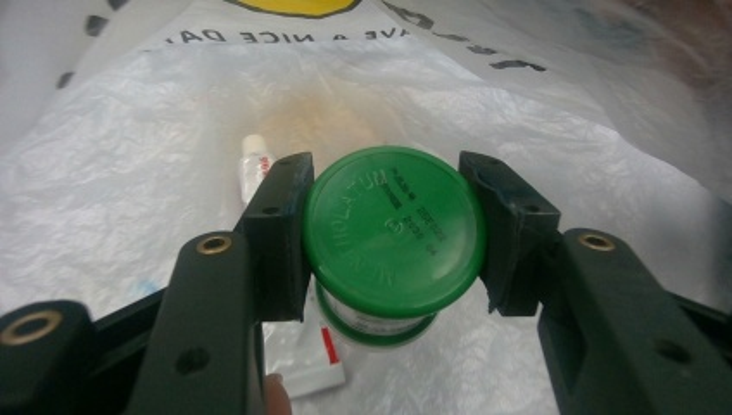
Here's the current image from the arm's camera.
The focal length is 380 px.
the green lid at column 392, row 230 camera depth: 7 centimeters
more remote of the plastic bag at column 432, row 78 and the spot at column 418, row 393: the plastic bag at column 432, row 78
nearer item, the spot at column 475, row 132 vs the spot at column 572, row 367: the spot at column 572, row 367
